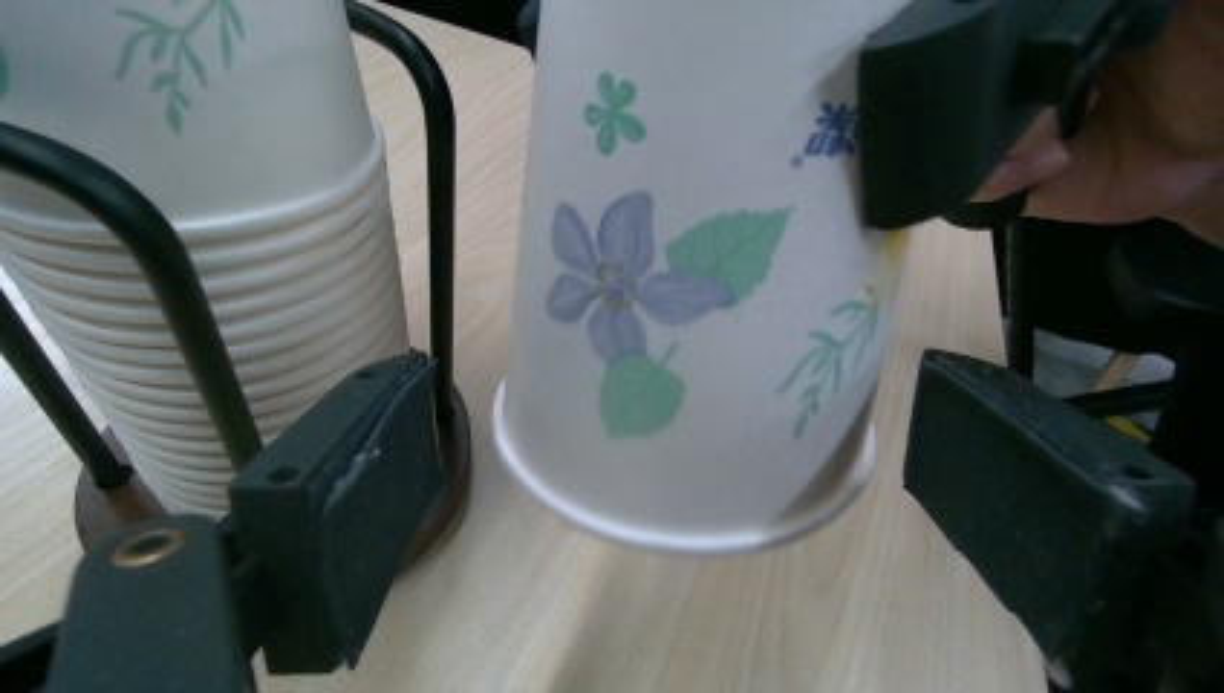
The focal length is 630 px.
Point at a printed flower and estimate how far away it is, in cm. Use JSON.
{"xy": [610, 281], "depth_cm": 8.0}
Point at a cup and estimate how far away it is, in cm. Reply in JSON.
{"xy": [708, 281], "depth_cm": 7.6}
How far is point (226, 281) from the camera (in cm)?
11.0
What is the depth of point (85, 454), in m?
0.164
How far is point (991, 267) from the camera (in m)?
0.386
